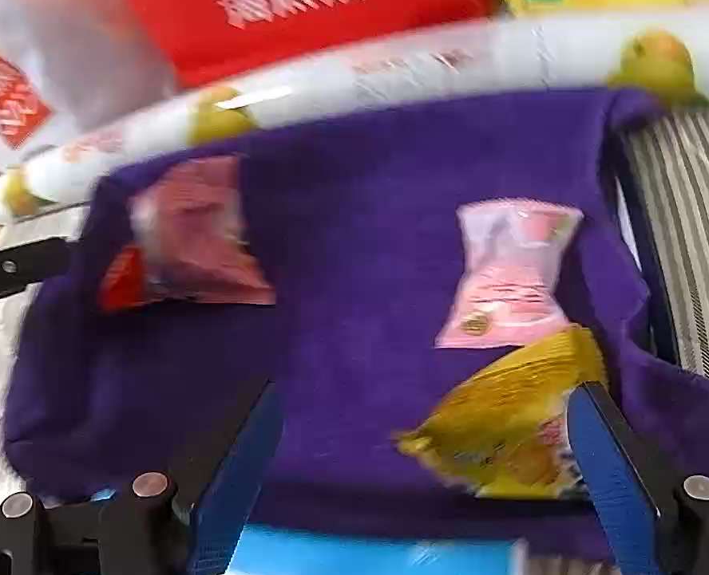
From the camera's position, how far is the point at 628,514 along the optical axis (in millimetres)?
70

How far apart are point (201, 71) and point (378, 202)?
0.180m

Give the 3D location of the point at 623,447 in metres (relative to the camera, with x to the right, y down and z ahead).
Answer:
(0.049, 0.031, 0.078)

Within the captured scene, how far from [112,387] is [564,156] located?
0.273 metres

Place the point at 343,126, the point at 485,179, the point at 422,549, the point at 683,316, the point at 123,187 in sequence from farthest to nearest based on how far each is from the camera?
the point at 123,187 → the point at 343,126 → the point at 485,179 → the point at 683,316 → the point at 422,549

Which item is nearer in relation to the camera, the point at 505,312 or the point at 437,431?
the point at 437,431

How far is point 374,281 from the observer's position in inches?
9.27

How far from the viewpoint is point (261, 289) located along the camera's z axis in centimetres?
25.1

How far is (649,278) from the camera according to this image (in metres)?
0.165

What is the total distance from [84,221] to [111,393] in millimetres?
119

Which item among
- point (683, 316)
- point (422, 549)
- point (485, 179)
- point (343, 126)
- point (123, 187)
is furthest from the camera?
point (123, 187)

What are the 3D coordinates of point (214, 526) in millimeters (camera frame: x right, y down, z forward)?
(-25, 41, 75)

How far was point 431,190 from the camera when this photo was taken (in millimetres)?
248

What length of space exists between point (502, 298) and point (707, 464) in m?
0.101

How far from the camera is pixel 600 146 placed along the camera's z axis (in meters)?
0.190

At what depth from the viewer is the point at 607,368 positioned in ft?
0.525

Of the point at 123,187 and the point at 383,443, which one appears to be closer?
the point at 383,443

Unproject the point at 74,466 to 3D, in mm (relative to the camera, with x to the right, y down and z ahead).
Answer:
(-144, 91, 208)

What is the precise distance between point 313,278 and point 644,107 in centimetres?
18.6

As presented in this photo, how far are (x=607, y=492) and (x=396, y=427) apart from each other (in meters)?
0.118

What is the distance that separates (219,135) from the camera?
0.282m

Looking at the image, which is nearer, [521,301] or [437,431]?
[437,431]

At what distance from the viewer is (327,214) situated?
26.8 cm
